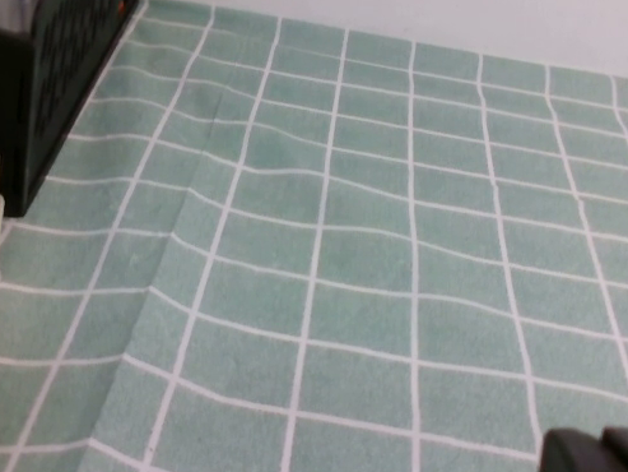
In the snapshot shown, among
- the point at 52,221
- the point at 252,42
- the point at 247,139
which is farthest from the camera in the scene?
the point at 252,42

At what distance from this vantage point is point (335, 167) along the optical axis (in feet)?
1.43

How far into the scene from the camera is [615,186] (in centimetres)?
47.6

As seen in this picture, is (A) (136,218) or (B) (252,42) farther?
(B) (252,42)

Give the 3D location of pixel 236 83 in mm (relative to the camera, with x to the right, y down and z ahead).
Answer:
(-49, -95, 485)

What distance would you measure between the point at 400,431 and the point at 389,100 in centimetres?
26.1

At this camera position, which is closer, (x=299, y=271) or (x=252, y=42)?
(x=299, y=271)

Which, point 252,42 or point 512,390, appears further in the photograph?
point 252,42

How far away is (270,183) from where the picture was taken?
41.0cm

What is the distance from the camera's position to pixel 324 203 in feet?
1.33

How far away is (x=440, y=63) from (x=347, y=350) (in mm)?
294

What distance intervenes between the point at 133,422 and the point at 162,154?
17.3cm

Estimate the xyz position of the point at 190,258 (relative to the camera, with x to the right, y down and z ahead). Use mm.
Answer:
(-57, 10, 353)

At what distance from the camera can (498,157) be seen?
1.562ft

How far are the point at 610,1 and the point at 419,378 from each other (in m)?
0.35

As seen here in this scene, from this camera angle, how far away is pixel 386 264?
0.38 metres

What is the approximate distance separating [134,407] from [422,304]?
0.14 m

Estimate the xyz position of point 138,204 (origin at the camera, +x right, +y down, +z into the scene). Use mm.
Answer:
(-86, -15, 375)

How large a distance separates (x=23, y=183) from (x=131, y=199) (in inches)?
2.00

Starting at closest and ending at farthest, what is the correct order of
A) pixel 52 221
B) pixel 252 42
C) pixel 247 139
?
pixel 52 221
pixel 247 139
pixel 252 42

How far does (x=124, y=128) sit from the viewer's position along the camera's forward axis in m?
0.42

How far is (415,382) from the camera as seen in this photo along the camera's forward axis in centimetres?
32.4

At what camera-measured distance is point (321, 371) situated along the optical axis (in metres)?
0.32
